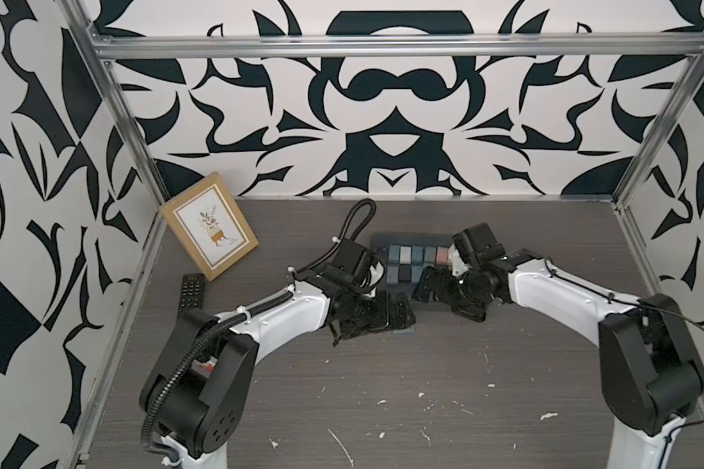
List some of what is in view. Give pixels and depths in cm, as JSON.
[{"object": "wooden picture frame", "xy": [211, 226], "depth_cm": 105.2}, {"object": "black remote control", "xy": [192, 285], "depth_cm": 103.2}]
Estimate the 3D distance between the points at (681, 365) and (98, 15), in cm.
108.8
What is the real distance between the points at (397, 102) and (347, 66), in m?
0.14
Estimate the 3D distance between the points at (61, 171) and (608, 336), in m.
0.92
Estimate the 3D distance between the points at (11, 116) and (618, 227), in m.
1.27
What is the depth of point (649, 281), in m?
1.13
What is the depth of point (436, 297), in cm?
85.5
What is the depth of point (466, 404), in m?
0.91
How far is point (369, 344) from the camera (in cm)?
97.5
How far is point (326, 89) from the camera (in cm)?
103.8
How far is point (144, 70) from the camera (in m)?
1.00
